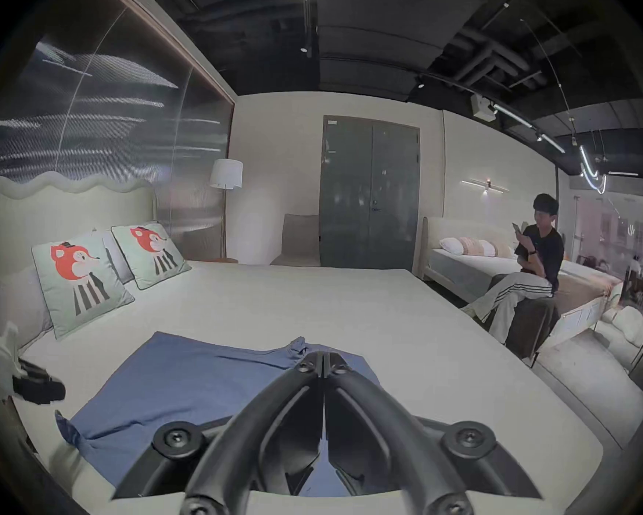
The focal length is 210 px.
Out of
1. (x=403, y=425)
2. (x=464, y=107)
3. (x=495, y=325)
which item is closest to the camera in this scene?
(x=403, y=425)

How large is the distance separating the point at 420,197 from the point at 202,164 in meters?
3.000

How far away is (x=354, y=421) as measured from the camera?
6.5 centimetres

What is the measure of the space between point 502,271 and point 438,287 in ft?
3.475

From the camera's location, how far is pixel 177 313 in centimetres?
63.4

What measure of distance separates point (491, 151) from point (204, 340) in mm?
4490

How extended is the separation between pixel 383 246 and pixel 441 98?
2.800m

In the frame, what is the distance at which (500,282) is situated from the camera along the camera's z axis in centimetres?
106.6

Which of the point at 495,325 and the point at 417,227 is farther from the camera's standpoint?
the point at 417,227

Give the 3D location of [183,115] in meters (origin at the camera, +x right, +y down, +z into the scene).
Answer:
(-1.434, -1.462, 1.521)

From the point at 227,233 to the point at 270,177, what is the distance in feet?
3.280

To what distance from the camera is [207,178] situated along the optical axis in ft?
7.449

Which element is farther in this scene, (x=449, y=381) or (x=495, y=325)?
(x=495, y=325)

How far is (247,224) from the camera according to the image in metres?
2.832

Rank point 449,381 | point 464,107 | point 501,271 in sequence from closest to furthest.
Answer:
point 449,381
point 501,271
point 464,107

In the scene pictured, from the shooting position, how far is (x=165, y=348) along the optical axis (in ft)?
1.411

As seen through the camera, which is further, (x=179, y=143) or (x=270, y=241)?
(x=270, y=241)

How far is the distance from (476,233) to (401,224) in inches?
48.86

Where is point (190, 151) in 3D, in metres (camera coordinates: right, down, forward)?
(-1.443, -1.173, 1.826)

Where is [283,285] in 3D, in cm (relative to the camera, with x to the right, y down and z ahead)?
(-18.5, 13.6, 101.0)

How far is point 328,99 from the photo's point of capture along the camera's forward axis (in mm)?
2525

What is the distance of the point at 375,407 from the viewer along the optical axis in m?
0.062

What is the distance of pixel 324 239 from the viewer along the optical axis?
292.4 cm
